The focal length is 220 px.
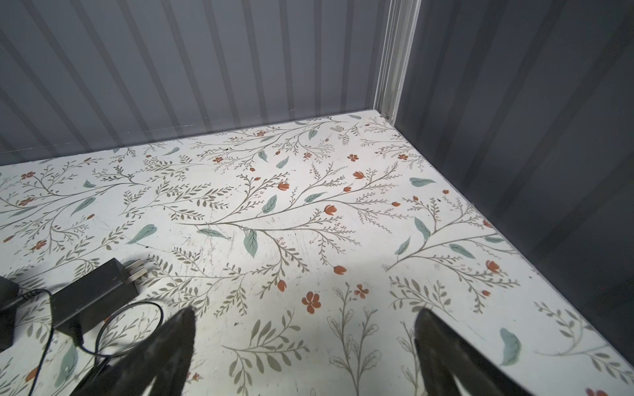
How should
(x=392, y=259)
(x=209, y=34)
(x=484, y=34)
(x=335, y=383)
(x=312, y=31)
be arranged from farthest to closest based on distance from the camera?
(x=312, y=31)
(x=209, y=34)
(x=484, y=34)
(x=392, y=259)
(x=335, y=383)

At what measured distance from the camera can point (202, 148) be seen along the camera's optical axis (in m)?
0.382

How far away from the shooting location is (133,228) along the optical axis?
0.267 metres

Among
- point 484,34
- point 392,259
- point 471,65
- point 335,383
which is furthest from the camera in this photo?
point 471,65

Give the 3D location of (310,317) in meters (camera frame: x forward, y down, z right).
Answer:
(0.189, 0.100, 0.005)

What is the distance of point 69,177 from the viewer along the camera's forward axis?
344mm

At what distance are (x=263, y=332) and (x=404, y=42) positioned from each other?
469 mm

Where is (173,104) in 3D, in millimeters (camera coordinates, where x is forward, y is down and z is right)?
(410, -153, -242)

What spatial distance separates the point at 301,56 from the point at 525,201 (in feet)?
1.259

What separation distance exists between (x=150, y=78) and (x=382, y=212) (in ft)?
1.389

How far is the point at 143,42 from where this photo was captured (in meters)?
0.345

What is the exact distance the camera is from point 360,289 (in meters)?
0.203

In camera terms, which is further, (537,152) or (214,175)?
(214,175)

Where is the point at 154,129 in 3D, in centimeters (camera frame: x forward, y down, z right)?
(43.1, -11.5, -29.3)

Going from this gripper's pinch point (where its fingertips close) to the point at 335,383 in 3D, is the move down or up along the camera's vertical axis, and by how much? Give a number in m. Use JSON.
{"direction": "down", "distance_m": 0.077}

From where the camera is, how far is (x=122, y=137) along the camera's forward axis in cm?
42.7

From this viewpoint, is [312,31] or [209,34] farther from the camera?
[312,31]

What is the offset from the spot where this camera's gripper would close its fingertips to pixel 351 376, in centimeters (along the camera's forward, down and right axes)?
(6.6, 7.4, 3.5)

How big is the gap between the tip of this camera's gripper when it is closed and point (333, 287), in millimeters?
118

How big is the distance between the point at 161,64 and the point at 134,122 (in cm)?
12.0

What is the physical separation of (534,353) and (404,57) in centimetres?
42.3

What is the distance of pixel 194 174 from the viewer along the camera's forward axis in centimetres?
33.4

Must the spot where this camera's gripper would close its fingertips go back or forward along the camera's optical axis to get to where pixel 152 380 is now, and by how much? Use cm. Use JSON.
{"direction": "back", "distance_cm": 2.6}

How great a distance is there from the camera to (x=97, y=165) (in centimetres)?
36.1

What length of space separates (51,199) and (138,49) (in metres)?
0.242

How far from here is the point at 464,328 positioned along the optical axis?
17.7 cm

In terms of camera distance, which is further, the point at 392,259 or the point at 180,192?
the point at 180,192
